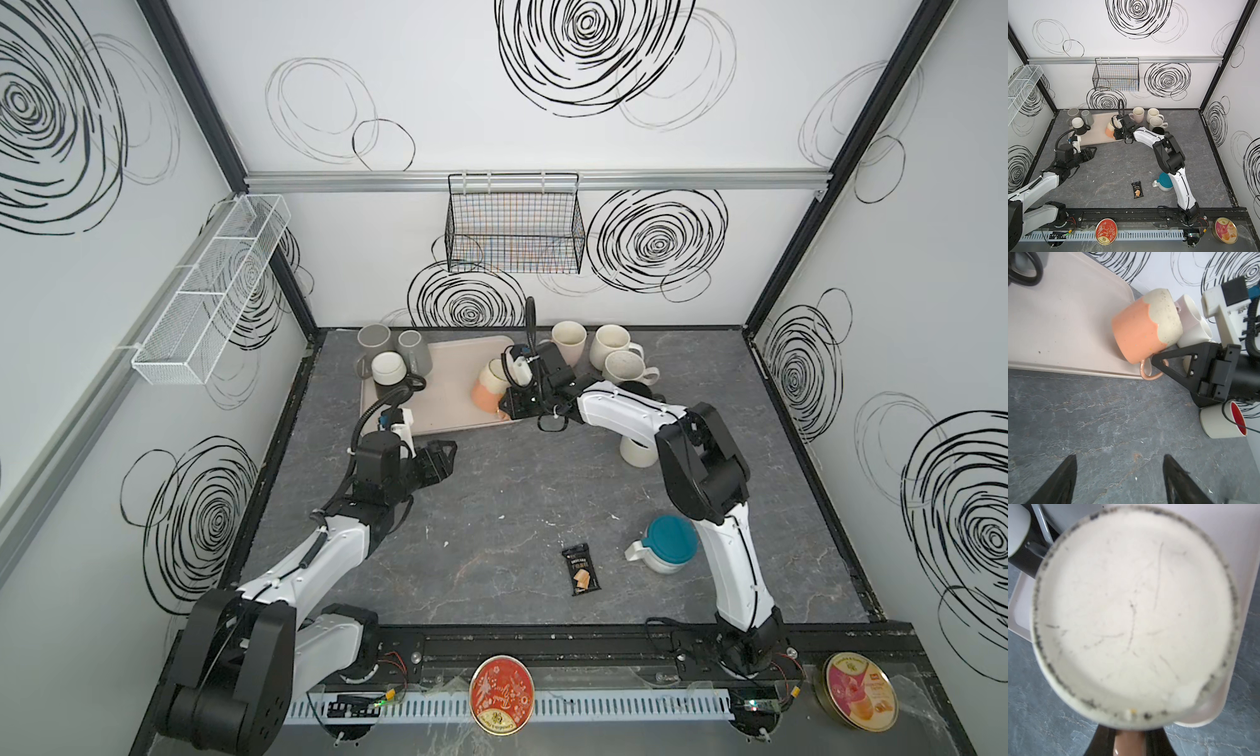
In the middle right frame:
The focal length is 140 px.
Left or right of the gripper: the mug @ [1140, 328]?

right

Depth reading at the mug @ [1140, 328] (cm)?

20.7

